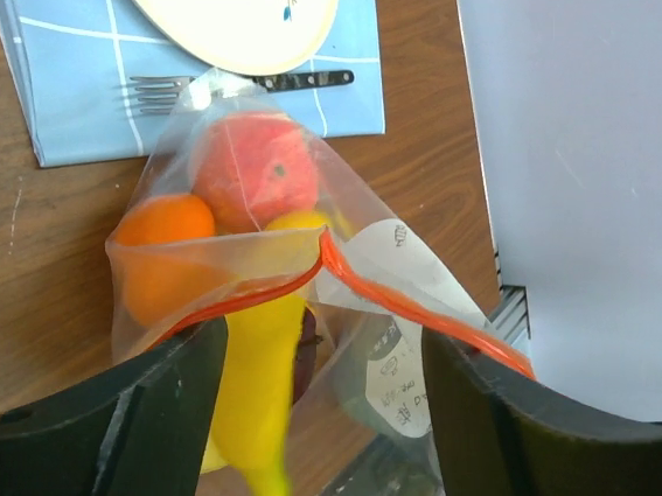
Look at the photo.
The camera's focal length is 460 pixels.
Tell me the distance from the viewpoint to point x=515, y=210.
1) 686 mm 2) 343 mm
1
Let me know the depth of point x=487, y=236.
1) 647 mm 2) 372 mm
1
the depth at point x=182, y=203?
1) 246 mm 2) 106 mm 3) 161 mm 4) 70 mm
1
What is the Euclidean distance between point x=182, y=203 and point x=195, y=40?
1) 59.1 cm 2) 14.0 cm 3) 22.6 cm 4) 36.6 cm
2
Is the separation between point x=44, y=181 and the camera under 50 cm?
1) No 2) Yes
2
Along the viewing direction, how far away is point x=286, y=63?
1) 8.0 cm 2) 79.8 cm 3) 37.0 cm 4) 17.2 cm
3
